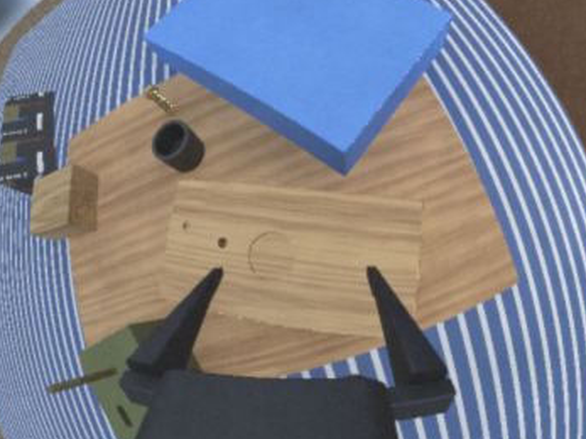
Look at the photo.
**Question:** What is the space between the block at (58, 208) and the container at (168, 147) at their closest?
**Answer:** 8.2 cm

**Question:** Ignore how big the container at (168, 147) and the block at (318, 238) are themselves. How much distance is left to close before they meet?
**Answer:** 2.2 cm

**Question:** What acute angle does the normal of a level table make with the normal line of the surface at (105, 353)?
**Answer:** 0 deg

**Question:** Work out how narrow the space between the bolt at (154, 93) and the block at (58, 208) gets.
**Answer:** 8.0 cm

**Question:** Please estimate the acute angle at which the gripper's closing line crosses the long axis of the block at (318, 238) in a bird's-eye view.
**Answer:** 8 deg

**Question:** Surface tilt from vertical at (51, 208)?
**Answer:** 90 deg

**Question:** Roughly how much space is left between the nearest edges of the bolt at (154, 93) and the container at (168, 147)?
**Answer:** 2.4 cm

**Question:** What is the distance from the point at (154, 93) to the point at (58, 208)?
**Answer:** 12.6 cm

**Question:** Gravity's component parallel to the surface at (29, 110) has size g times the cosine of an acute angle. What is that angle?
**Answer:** 43 deg

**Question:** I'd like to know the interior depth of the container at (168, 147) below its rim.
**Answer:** 2.1 cm

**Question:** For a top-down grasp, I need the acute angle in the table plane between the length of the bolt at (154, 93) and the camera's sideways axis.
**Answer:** 42 deg

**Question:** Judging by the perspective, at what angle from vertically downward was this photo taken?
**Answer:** 15 deg

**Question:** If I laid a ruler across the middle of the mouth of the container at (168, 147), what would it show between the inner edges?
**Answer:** 2.4 cm

